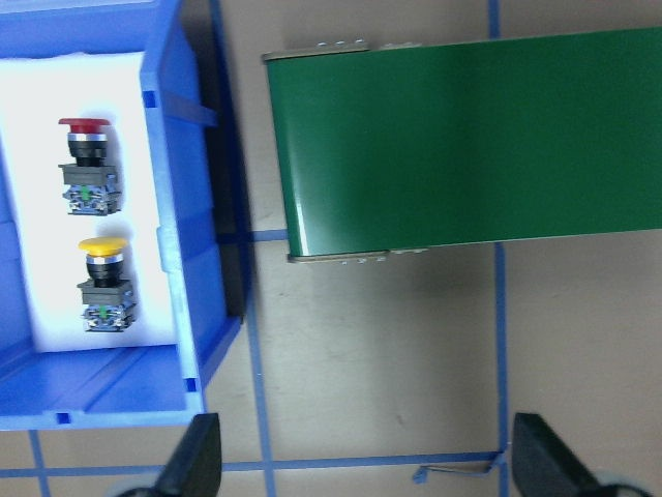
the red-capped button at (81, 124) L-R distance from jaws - 21.0 cm left
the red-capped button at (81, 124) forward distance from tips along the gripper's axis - 22.6 cm
